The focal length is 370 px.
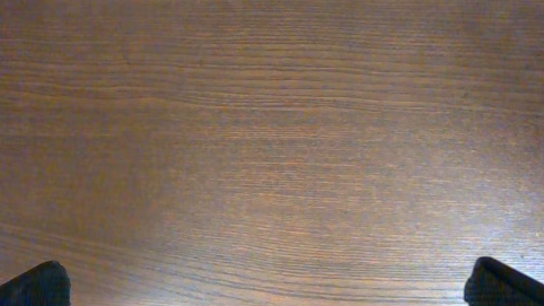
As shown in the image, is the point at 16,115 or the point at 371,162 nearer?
the point at 371,162

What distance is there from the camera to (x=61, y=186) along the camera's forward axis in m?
0.332

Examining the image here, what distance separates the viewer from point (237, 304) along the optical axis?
1.074ft

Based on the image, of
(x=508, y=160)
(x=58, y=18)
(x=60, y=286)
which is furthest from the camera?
(x=58, y=18)

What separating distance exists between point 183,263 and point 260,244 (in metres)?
0.072

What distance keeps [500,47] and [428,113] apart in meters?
0.074

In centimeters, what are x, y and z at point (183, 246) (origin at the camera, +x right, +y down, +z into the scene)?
(-7.8, 8.3, 32.6)

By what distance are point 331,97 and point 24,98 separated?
26.7 cm

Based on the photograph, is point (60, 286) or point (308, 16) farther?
point (308, 16)

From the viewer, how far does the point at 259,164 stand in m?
0.311

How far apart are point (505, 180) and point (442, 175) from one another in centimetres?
5.0

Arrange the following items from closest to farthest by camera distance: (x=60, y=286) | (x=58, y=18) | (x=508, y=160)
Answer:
(x=60, y=286)
(x=508, y=160)
(x=58, y=18)

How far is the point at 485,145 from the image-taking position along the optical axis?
28.9cm

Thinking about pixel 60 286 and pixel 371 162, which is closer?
pixel 60 286

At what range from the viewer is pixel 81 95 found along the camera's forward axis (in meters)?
0.321

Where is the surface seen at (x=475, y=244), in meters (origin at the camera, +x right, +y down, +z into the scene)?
(0.170, 0.076, 0.299)

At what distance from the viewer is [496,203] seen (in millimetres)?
293

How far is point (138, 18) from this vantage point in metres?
0.308

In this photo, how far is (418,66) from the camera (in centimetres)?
28.8

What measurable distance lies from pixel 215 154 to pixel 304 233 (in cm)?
10.2

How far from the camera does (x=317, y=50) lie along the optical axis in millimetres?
295

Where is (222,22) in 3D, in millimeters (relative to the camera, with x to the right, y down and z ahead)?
(-40, -107, 301)

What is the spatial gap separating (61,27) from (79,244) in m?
0.191
